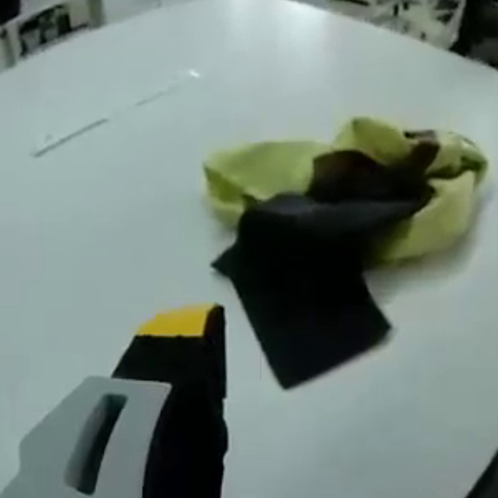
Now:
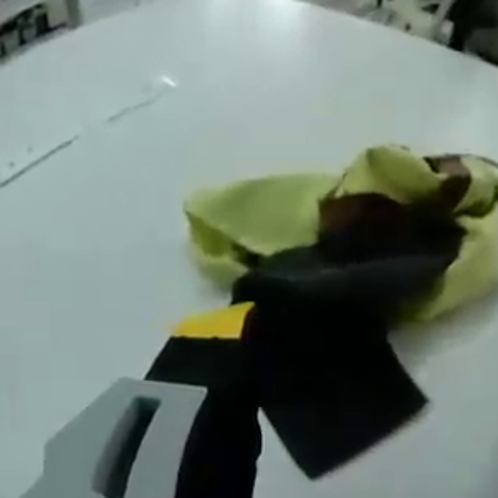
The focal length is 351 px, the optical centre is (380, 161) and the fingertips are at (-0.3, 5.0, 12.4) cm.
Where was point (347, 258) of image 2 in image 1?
[331, 200]
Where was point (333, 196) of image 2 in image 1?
[325, 154]
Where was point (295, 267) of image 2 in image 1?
[287, 204]
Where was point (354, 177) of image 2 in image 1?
[342, 140]
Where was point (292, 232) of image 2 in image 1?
[289, 182]
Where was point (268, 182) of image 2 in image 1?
[275, 145]
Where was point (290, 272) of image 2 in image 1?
[282, 207]
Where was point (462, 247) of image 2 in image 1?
[429, 202]
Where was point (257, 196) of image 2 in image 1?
[265, 155]
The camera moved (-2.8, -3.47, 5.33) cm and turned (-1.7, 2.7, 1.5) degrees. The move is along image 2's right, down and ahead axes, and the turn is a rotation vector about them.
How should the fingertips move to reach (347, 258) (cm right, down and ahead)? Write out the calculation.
In image 1: (331, 200)
Lens distortion: small
Without the rotation = (331, 200) rotated by (1.7, -2.7, -1.5) degrees = (315, 191)
Parallax in y = 191 - 258 = -67 px
Pixels from centre = 191 - 161 = 30 px
Depth = (focal length * move down - pixels from centre * move ahead) / parallax = (351 * (-3.47) - 30 * 5.33) / (-67) = (-1217.97 - 159.9) / (-67) = -1377.87 / (-67) = 20.6 cm
Right of the camera ~ -2.0 cm
Down from the camera ~ 5.9 cm
Offset = (right, down, depth) - fingertips = (-2.0, 5.9, 20.6) - (-0.3, 5.0, 12.4) = (-1.7, 0.9, 8.2) cm
Is that point where the fingertips would close? no
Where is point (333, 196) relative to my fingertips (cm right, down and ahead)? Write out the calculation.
In image 1: (325, 154)
Lens distortion: small
Without the rotation = (325, 154) rotated by (1.7, -2.7, -1.5) degrees = (308, 145)
Parallax in y = 145 - 196 = -51 px
Pixels from centre = 145 - 161 = -16 px
Depth = (focal length * move down - pixels from centre * move ahead) / parallax = (351 * (-3.47) - (-16) * 5.33) / (-51) = (-1217.97 - (-85.28)) / (-51) = -1132.69 / (-51) = 22.2 cm
Right of the camera = (x - centre x) * depth / focal length = (333 - 380) * 22.2 / 351 = -3.0 cm
Down from the camera = (y - centre y) * depth / focal length = (196 - 161) * 22.2 / 351 = 2.2 cm
Offset = (right, down, depth) - fingertips = (-3.0, 2.2, 22.2) - (-0.3, 5.0, 12.4) = (-2.7, -2.8, 9.8) cm
Is that point where the fingertips would close? no
